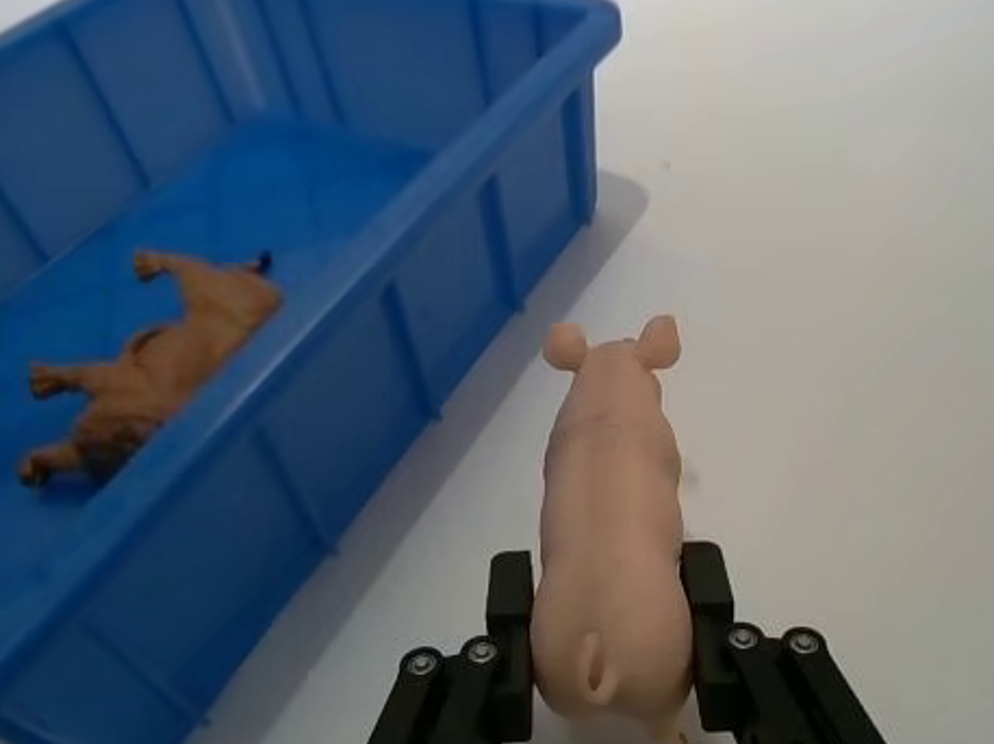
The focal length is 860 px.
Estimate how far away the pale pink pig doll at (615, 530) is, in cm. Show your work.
Actual span ~ 2.7 cm
Edge pixels: (541, 530), (682, 530)
Apparent span = 682 - 541 = 141 px
Depth = focal length * actual span / apparent span = 860 * 2.7 / 141 = 16.5 cm
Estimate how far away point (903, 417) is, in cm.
24.1
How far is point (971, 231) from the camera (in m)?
0.29
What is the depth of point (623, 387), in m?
0.18
